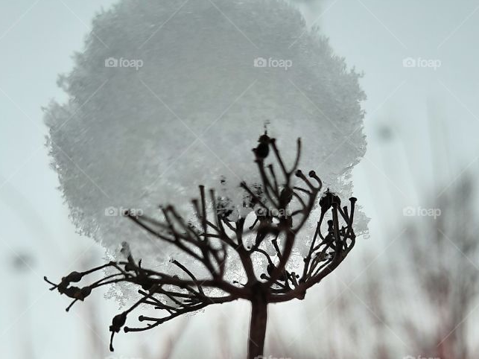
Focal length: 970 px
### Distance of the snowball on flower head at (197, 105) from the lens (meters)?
Around 0.13 meters

